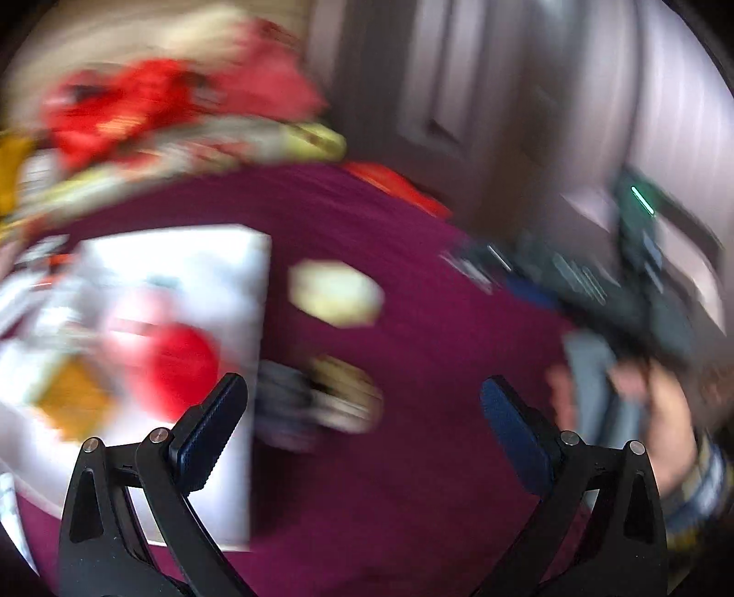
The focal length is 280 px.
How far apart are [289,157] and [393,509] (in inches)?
28.55

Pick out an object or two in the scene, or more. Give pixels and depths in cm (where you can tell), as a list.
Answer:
- orange pack (69,404)
- patterned roll (184,152): 46.8 cm
- white tray (239,285): 23.6 cm
- red plush ball (184,363): 14.3 cm
- pale yellow sponge (337,299): 25.2 cm

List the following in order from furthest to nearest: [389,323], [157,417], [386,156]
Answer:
[386,156]
[389,323]
[157,417]

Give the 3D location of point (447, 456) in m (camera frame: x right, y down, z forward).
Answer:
(0.059, 0.108, 0.169)

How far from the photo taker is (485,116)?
56.0cm

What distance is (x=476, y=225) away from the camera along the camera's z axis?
22.85 inches

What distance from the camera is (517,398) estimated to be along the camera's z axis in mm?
83

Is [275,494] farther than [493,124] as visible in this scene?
No

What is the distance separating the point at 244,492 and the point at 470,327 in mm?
250

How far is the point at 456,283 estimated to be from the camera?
33.7cm

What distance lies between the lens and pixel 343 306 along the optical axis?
0.25m

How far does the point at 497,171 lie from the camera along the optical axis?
488 mm

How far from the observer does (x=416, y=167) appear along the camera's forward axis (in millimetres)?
804

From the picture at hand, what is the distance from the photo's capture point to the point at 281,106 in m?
0.59

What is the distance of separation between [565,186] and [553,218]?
87 mm

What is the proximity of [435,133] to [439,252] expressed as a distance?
534 mm

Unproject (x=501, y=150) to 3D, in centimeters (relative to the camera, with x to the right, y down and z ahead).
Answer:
(27.8, -30.0, 46.1)

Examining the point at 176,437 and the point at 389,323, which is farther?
the point at 389,323
